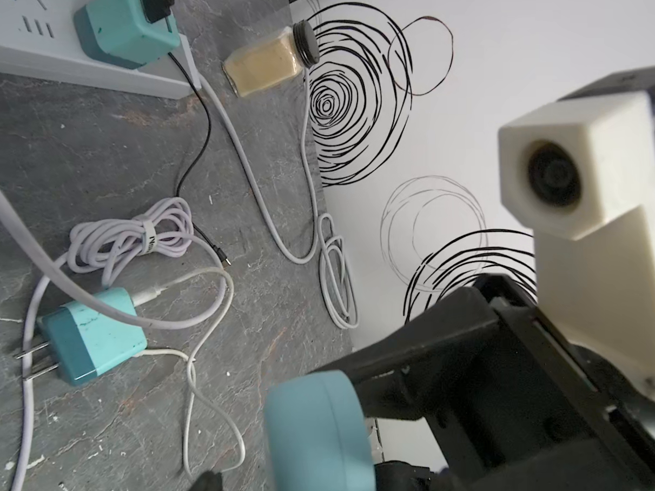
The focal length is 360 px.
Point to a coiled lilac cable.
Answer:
(134, 236)

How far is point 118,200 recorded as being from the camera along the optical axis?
0.891ft

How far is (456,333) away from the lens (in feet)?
0.448

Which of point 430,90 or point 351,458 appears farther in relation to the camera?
point 430,90

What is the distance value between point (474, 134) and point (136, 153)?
54.9cm

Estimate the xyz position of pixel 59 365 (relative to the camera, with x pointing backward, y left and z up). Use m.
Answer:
(-0.197, 0.149, -0.063)

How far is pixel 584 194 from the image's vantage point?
0.302 ft

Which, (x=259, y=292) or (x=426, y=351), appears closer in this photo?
(x=426, y=351)

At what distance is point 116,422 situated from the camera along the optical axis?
236mm

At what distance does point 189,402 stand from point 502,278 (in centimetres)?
25.4

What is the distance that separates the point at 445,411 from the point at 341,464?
0.241 ft

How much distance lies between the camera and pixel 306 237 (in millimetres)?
577

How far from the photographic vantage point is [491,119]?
63.6 centimetres

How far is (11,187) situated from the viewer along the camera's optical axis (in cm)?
20.8

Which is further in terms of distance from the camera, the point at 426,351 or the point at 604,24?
the point at 604,24

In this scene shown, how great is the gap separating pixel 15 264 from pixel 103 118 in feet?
0.399

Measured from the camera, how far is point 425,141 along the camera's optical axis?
67.4cm

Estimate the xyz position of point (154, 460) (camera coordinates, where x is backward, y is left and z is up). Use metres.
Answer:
(-0.256, 0.126, -0.148)
